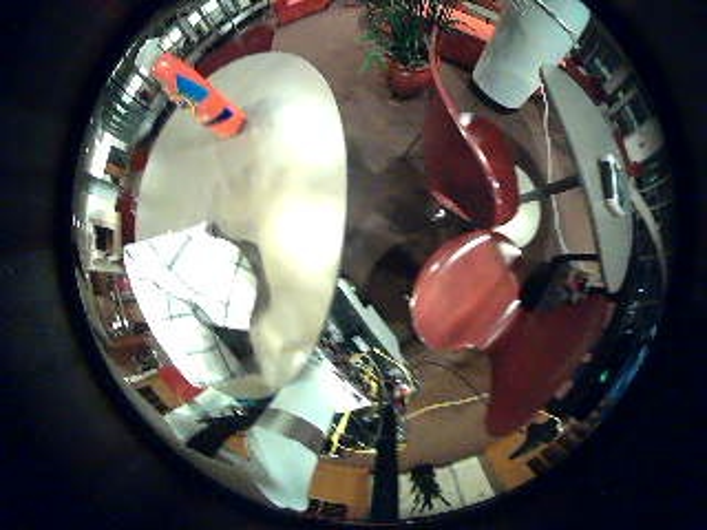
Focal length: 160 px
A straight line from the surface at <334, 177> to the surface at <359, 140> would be 963 millimetres long.
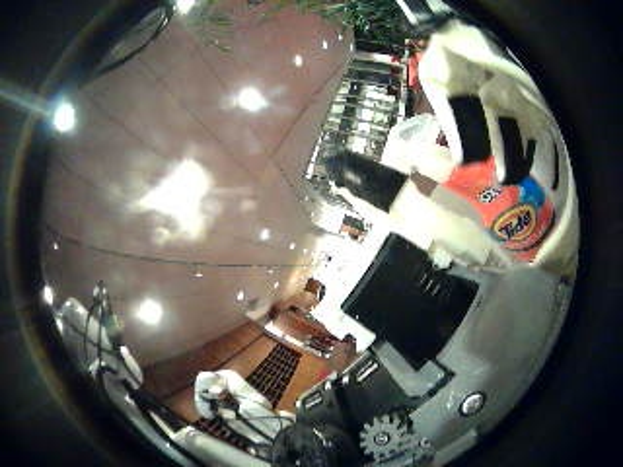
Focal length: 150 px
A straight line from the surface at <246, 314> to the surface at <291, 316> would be 1939 millimetres long.
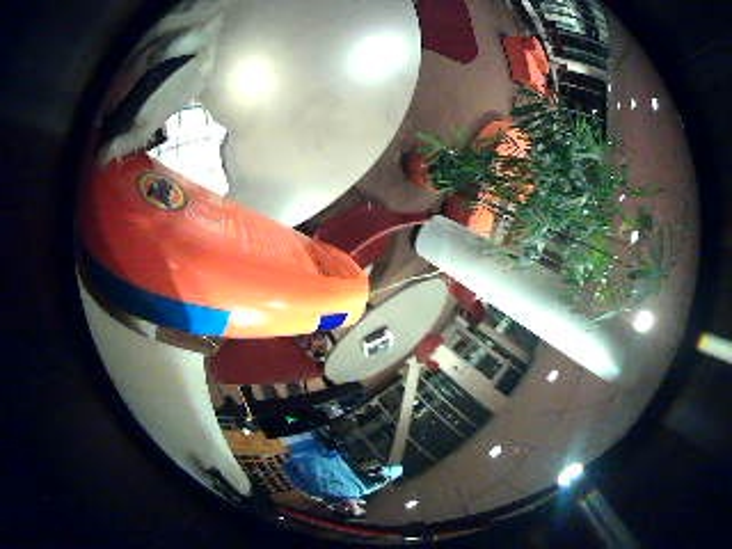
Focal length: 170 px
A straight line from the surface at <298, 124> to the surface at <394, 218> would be 448 millimetres long.
